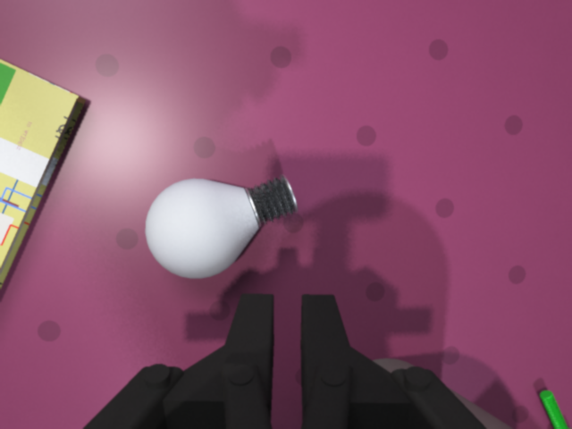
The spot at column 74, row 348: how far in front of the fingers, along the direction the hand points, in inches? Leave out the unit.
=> 2.5
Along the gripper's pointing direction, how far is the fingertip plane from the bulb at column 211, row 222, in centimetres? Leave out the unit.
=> 6.1
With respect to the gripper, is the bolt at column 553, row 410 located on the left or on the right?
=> right
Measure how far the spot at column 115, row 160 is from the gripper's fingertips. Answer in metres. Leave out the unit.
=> 0.121
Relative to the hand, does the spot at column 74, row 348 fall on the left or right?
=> left
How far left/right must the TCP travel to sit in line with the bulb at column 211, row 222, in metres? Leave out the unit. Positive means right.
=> -0.027
